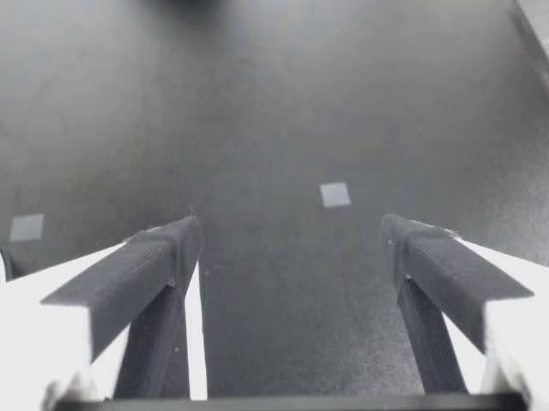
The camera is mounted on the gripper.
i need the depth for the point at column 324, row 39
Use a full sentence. The distance from the camera to the point at column 324, row 39 is 16.7 inches.
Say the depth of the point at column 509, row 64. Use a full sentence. The point at column 509, row 64 sits 16.7 inches from the camera.
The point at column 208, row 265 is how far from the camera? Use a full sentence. In camera coordinates, the point at column 208, row 265 has a depth of 13.1 inches.
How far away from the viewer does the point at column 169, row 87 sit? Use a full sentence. Relative to the camera, the point at column 169, row 87 sits at a depth of 15.5 inches.
